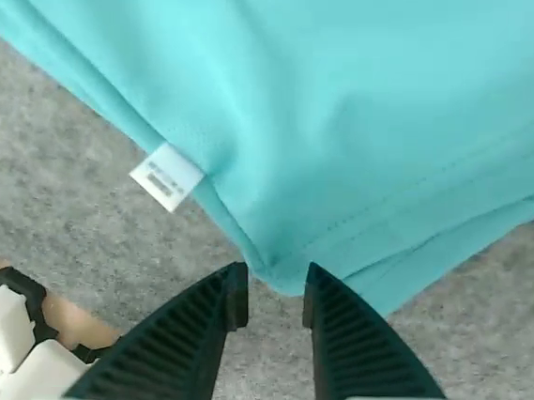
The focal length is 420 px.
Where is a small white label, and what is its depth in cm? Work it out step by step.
Pixel: (166, 177)
Edge pixels: (147, 156), (187, 193)
Size in pixels = √((187 - 147)² + (193 - 156)²) = 54 px
Real size ≈ 1.7 cm
Distance from the camera = focal length · real size / size in pixels = 420 · 1.7 / 54 = 13.2 cm
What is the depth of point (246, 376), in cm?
17.8
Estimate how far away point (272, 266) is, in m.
0.146
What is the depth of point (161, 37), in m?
0.113
